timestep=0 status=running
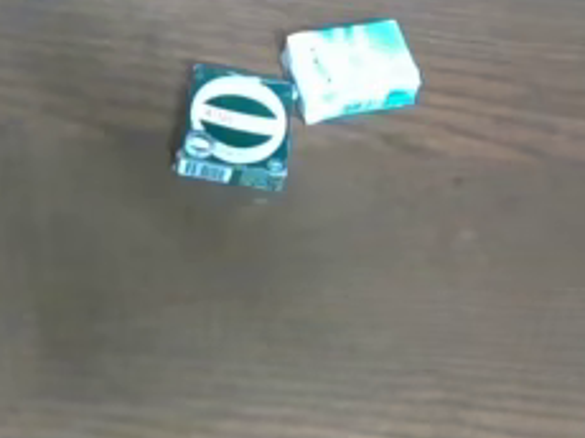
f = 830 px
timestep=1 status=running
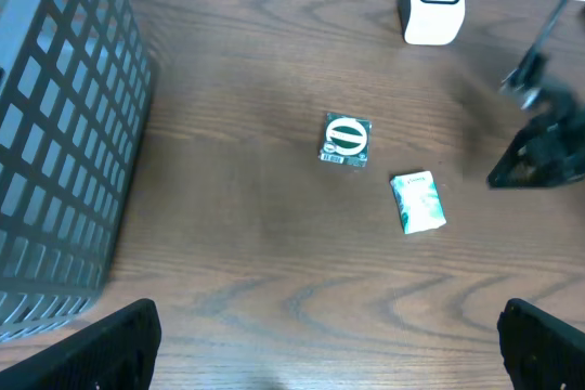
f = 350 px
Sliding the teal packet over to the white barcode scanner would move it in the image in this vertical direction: up.
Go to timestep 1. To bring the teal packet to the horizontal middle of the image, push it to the left.
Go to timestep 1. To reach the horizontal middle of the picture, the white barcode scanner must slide left.
